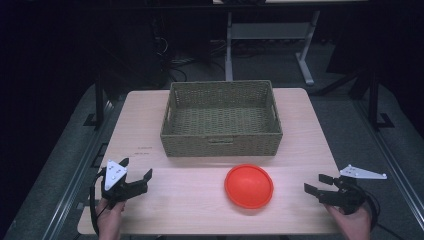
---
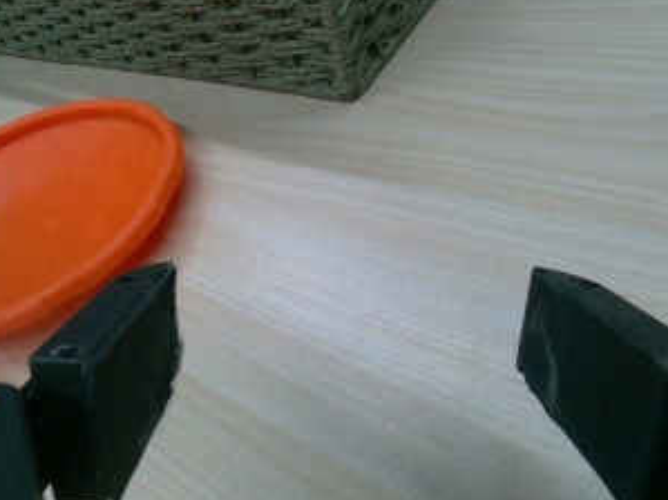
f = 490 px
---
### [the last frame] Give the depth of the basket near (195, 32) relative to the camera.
0.244 m

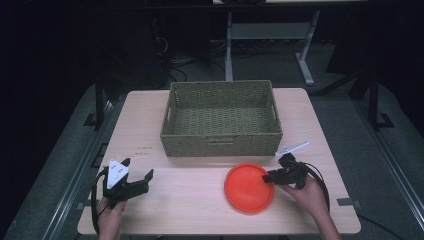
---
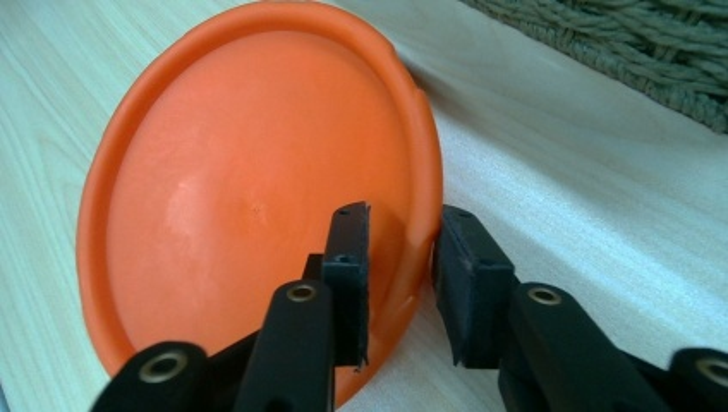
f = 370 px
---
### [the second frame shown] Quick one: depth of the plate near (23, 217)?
0.228 m

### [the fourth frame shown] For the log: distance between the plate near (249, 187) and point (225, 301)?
0.040 m

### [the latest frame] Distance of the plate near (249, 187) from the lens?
0.134 m

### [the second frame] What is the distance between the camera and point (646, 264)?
0.150 m

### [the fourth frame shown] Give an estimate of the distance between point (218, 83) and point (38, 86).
0.151 m

